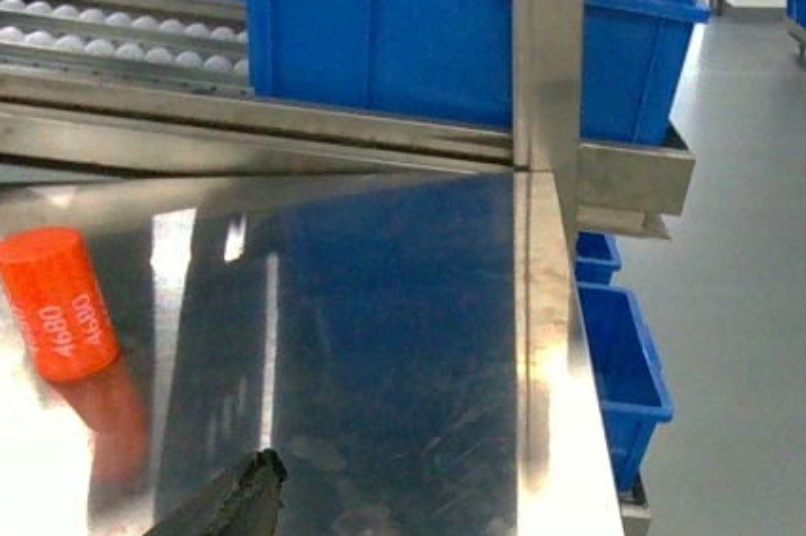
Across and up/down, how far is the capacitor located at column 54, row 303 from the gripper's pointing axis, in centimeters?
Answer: left 27.7, down 15.0
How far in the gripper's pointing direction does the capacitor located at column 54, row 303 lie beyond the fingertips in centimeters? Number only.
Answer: 29.8
